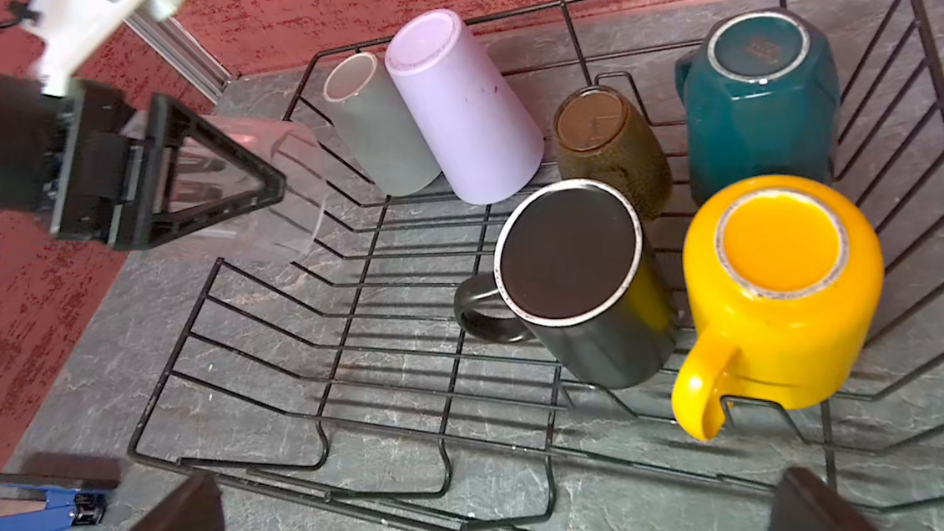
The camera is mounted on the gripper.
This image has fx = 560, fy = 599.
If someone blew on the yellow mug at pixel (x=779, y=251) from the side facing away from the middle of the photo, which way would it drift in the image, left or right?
left
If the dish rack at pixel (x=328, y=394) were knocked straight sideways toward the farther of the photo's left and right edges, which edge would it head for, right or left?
right
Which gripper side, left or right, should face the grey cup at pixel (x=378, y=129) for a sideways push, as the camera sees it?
left
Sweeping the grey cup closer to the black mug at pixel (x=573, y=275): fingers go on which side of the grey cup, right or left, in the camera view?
left
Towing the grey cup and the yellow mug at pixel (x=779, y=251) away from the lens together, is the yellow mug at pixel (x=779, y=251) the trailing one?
yes
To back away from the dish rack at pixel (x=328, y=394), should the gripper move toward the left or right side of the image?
right
